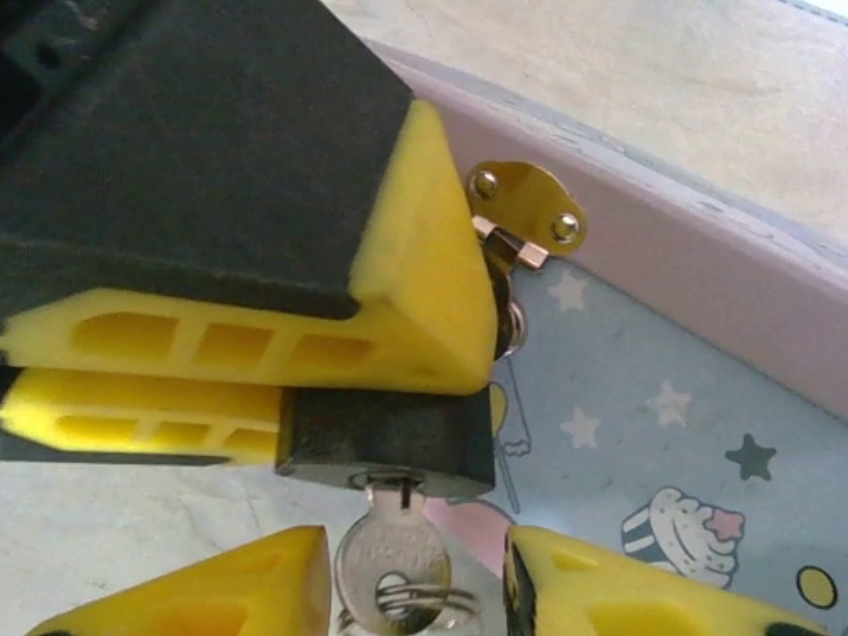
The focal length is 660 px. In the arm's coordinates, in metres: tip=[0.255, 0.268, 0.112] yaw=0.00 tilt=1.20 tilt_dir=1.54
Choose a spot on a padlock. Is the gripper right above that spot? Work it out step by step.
Padlock: pixel (387, 438)
Going straight down, the gripper lands at: (416, 561)
Error right in the image ≈ -0.005 m
Error up in the image ≈ 0.011 m
Image right, in the arm's axes = (cos(yaw), sin(yaw)) = (cos(0.00), sin(0.00)) = (1.000, 0.000)
Image up, in the arm's axes = (-sin(yaw), cos(yaw)) = (0.000, 1.000)
Move = error right * image right + error up * image up = -0.005 * (1.000, 0.000) + 0.011 * (0.000, 1.000) = (-0.005, 0.011) m
Target = tip + move = (0.255, 0.268) + (-0.005, 0.011) = (0.250, 0.279) m
Length of the move = sqrt((-0.005)^2 + 0.011^2) = 0.012 m
Lined up (within 0.02 m)? 0.012 < 0.02, so yes
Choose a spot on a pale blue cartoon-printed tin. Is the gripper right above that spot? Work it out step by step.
Pale blue cartoon-printed tin: pixel (683, 411)
Going straight down, the gripper lands at: (416, 561)
Error right in the image ≈ 0.041 m
Error up in the image ≈ 0.020 m
Image right, in the arm's axes = (cos(yaw), sin(yaw)) = (cos(0.00), sin(0.00)) = (1.000, 0.000)
Image up, in the arm's axes = (-sin(yaw), cos(yaw)) = (0.000, 1.000)
Move = error right * image right + error up * image up = 0.041 * (1.000, 0.000) + 0.020 * (0.000, 1.000) = (0.041, 0.020) m
Target = tip + move = (0.255, 0.268) + (0.041, 0.020) = (0.296, 0.288) m
Length of the move = sqrt(0.041^2 + 0.020^2) = 0.046 m
Lined up (within 0.02 m)? 0.046 >= 0.02, so no
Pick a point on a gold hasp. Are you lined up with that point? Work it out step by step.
Gold hasp: pixel (525, 217)
Going straight down, the gripper lands at: (416, 561)
Error right in the image ≈ 0.018 m
Error up in the image ≈ 0.051 m
Image right, in the arm's axes = (cos(yaw), sin(yaw)) = (cos(0.00), sin(0.00)) = (1.000, 0.000)
Image up, in the arm's axes = (-sin(yaw), cos(yaw)) = (0.000, 1.000)
Move = error right * image right + error up * image up = 0.018 * (1.000, 0.000) + 0.051 * (0.000, 1.000) = (0.018, 0.051) m
Target = tip + move = (0.255, 0.268) + (0.018, 0.051) = (0.273, 0.319) m
Length of the move = sqrt(0.018^2 + 0.051^2) = 0.054 m
Lined up (within 0.02 m)? 0.054 >= 0.02, so no
